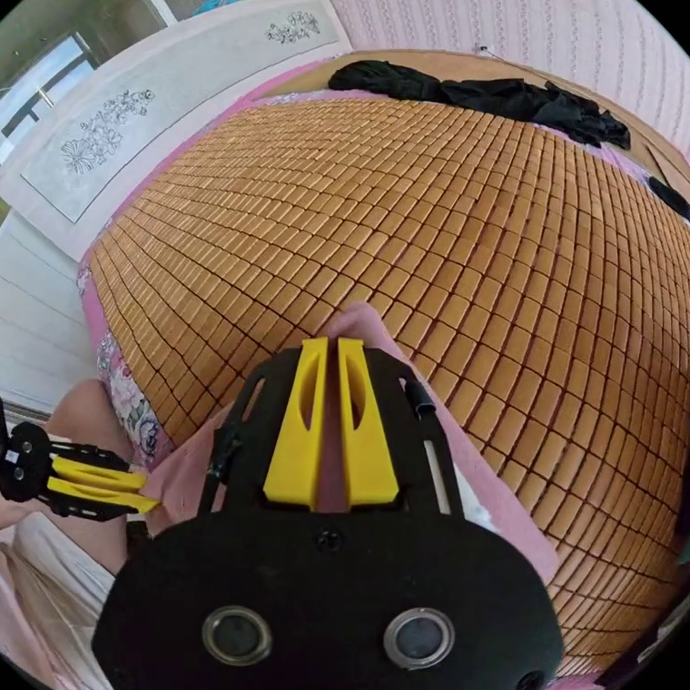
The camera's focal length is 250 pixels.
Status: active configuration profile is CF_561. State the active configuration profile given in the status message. The active configuration profile is CF_561.
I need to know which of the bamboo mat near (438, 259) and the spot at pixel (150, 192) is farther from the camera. spot at pixel (150, 192)
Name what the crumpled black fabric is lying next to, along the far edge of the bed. The patterned pink wall
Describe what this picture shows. A wide-angle view from a black gripper with yellow fingers shows a pink cloth on a bed covered by a tan tiled mat, with a second gripper at the left and black fabric at the far edge.
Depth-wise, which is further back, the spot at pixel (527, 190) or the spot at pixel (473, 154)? spot at pixel (473, 154)
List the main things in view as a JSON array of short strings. ["black and yellow grippers", "tan tiled mat", "bed", "pink cloth", "black cloth", "white panel with flower drawings", "patterned wall"]
